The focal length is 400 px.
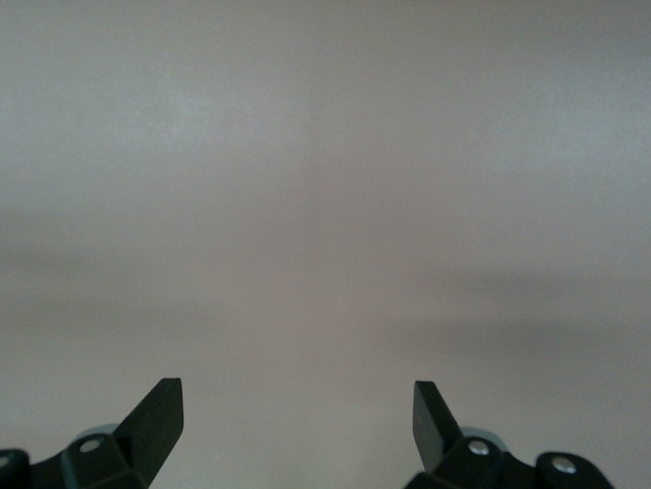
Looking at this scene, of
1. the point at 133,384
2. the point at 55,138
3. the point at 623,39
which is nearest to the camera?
the point at 623,39

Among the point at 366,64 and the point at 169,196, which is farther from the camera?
the point at 169,196

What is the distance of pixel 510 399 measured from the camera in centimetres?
55.9

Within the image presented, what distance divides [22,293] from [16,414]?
0.201 meters

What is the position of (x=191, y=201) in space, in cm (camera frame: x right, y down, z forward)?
(-18.6, -6.1, 53.7)

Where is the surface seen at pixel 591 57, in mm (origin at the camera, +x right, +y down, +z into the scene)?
(320, -229, 474)

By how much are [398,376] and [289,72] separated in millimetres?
438

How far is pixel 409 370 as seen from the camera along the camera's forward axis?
0.561 meters

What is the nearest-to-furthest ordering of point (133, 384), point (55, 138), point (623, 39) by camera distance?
point (623, 39)
point (55, 138)
point (133, 384)

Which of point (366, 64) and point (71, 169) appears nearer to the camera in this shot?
point (366, 64)

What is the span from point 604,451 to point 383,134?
551 mm

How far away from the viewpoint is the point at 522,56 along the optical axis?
0.479 meters

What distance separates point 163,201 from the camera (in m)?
0.539

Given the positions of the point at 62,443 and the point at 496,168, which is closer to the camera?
the point at 496,168

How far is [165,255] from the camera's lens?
553 mm

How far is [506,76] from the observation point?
0.484 meters

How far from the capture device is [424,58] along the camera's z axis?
0.486 metres

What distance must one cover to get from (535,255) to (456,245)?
10.6 cm

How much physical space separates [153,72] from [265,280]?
0.311 meters

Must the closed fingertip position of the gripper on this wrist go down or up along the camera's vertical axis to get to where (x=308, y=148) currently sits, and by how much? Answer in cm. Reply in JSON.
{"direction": "up", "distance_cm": 18.7}

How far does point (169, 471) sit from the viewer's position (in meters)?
0.616

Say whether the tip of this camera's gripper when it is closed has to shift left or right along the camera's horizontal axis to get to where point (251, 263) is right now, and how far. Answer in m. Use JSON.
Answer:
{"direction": "left", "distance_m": 0.095}

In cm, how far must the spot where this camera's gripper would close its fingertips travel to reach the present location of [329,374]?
42.5

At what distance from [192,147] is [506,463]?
0.515 m

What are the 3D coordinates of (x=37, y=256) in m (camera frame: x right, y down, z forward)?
(-0.422, 0.015, 0.565)

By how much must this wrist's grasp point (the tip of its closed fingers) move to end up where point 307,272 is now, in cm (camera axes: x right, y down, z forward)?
(-1.7, -2.3, 38.1)

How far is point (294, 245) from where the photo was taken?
0.539m
